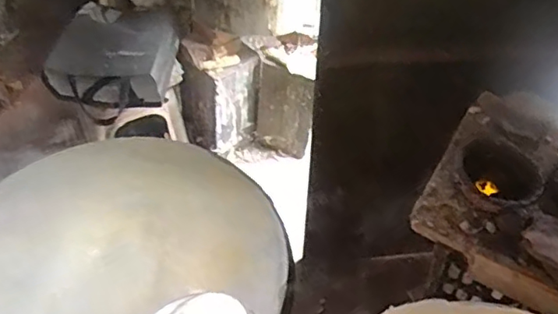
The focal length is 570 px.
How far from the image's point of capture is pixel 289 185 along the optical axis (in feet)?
7.32

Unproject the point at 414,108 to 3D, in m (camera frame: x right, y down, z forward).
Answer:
(0.327, -0.117, 1.344)

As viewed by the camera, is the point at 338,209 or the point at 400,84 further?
the point at 338,209

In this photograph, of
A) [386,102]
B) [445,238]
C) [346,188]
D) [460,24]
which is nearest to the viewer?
[445,238]

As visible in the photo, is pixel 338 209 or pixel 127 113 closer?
pixel 338 209

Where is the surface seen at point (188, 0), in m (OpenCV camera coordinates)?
(-0.281, -0.492, 1.758)

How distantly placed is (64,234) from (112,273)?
0.08m

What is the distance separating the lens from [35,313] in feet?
2.19

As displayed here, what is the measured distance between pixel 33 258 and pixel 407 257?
1.00 metres

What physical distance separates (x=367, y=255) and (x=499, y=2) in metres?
0.74

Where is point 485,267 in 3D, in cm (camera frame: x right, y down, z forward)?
(26.2, 13.8, 72.6)

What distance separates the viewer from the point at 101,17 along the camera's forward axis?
1.71m

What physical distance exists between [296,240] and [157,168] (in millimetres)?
1545

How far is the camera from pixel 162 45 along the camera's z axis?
1.57 meters

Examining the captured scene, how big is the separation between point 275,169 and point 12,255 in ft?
5.08

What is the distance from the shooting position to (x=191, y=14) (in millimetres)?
1730

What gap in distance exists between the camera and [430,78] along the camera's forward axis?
4.196 ft

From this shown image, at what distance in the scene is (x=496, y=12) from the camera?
1158 mm

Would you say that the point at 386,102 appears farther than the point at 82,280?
Yes

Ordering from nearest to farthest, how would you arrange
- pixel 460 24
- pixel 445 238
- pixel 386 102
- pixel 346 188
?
pixel 445 238, pixel 460 24, pixel 386 102, pixel 346 188

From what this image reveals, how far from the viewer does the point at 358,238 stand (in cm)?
153.9

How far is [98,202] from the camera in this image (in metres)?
0.72

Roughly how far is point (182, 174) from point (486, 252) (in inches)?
15.79
